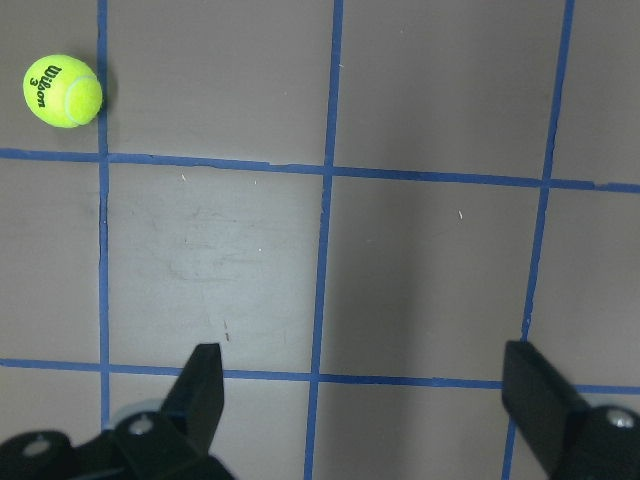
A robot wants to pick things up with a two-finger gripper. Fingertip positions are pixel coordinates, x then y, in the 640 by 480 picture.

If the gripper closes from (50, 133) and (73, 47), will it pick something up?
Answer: Yes

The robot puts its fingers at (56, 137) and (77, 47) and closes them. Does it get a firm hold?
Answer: Yes

